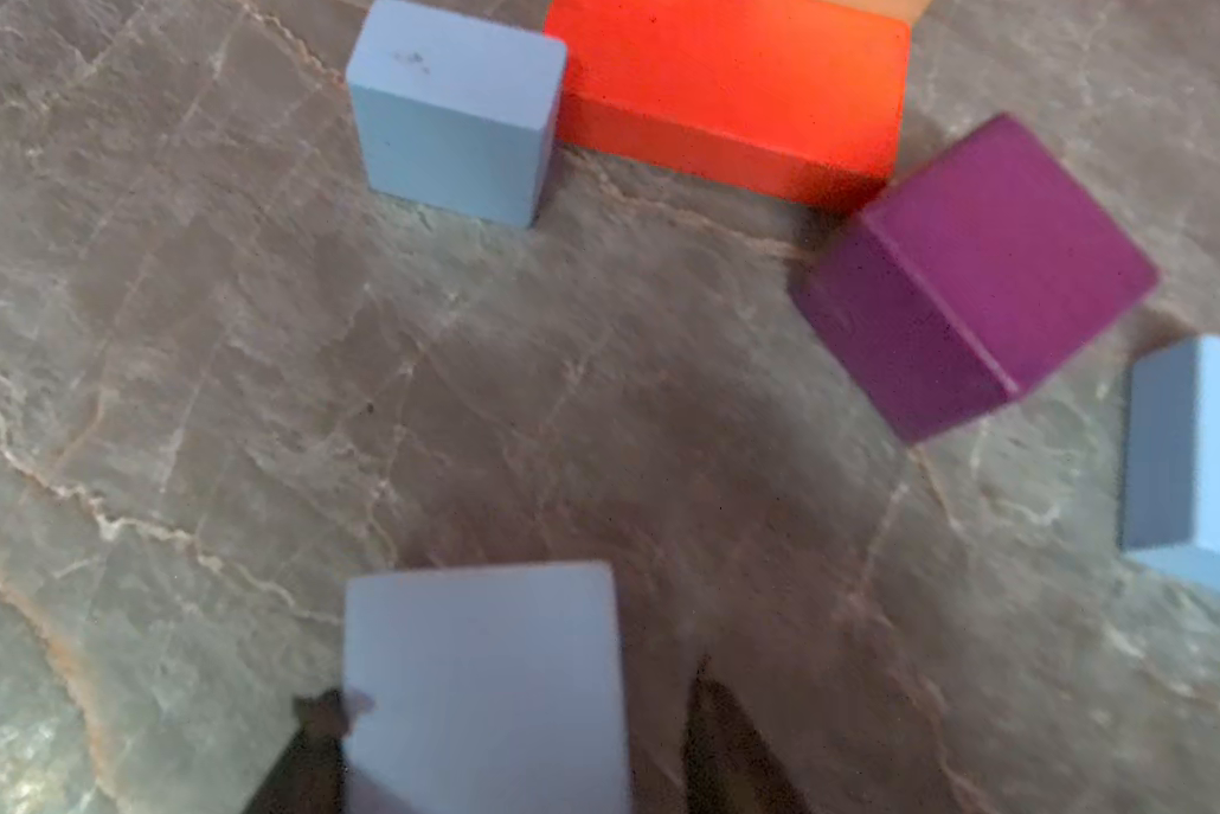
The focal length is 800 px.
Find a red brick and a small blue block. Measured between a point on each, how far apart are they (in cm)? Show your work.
Red brick: at (729, 85), depth ≈ 12.8 cm
Small blue block: at (453, 109), depth ≈ 10.8 cm
Offset across the image ≈ 4.3 cm
Depth offset = 12.8 - 10.8 = 2.0 cm
Straight-line distance = √(offset across the image² + depth offset²) = √(4.3² + 2.0²) = 4.7 cm
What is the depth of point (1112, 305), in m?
0.10
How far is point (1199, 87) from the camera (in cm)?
15.1
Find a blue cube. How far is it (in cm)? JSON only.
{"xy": [486, 736], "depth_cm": 8.1}
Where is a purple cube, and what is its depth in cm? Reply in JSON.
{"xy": [977, 277], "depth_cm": 10.2}
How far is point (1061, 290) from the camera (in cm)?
10.2
